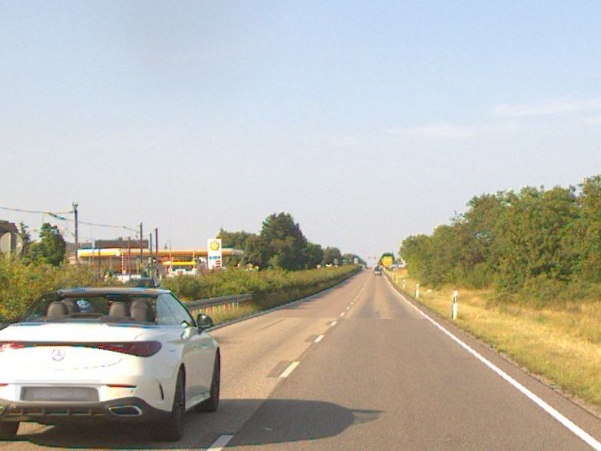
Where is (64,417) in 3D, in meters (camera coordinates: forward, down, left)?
(10.73, 1.43, 1.84)

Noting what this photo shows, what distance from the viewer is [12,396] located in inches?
429

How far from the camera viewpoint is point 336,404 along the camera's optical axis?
1644 centimetres

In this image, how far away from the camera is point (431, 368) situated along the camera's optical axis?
74.7ft

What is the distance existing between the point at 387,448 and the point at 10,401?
3.35 meters

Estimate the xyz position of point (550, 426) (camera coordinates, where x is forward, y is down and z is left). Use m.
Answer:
(13.95, 2.00, -2.62)

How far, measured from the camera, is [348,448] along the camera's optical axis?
39.6 feet

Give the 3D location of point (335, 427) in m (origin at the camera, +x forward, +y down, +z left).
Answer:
(13.76, 1.96, -0.36)

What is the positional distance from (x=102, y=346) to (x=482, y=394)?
7965mm

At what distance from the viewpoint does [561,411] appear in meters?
15.5

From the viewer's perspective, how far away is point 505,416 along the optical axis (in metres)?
14.9

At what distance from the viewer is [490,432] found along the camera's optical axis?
13.4 metres

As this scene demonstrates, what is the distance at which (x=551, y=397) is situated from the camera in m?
17.2

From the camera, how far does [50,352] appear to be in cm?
1082

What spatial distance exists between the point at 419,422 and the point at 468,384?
16.8 feet
